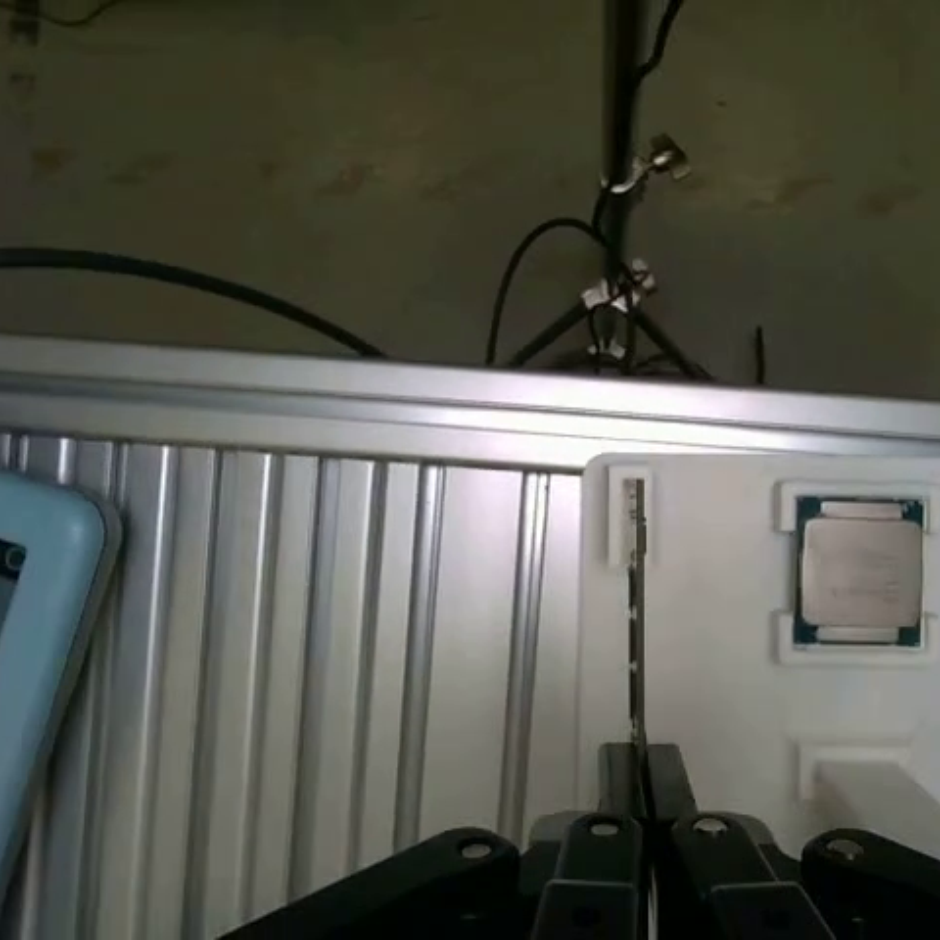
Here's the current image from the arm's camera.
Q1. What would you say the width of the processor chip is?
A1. 1.7 inches.

